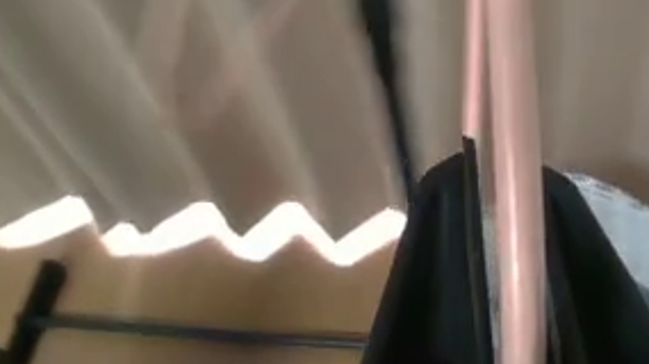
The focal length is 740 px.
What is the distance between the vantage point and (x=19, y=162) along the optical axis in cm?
122.1

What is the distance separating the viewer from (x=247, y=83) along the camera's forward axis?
3.332ft

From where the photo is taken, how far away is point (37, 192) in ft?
4.219

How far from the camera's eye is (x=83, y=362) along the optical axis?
49.12 inches

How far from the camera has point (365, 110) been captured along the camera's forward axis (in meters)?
1.027

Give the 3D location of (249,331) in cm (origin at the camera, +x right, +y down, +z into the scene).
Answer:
(-11.4, 24.0, 120.8)

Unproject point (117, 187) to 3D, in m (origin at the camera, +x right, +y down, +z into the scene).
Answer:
(-0.321, 0.011, 1.243)

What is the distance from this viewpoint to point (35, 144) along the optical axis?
119.2cm

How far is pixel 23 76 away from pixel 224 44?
273 mm

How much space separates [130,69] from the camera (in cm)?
100.9

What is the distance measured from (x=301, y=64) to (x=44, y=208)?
23.43 inches

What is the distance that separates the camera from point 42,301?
1326 mm

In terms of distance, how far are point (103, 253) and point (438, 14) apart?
2.547ft

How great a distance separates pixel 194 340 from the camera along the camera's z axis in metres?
1.224

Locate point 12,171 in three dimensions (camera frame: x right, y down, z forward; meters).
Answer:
(-0.476, -0.014, 1.240)

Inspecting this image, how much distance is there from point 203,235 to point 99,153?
0.244 meters

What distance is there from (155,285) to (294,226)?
25.2 centimetres

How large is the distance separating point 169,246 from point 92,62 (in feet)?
1.353
